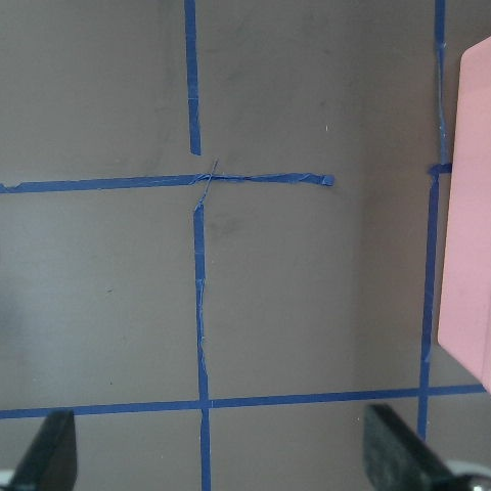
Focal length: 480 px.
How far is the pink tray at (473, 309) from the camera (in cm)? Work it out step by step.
Real size ≈ 29.9 cm
Edge pixels: (472, 47), (472, 372)
Size in pixels = 372 − 47 = 325 px
Distance from the camera = focal length × real size ÷ size in pixels = 480 × 29.9 ÷ 325 = 44.2 cm
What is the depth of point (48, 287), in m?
0.480
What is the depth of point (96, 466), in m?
0.509
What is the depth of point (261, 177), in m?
0.469
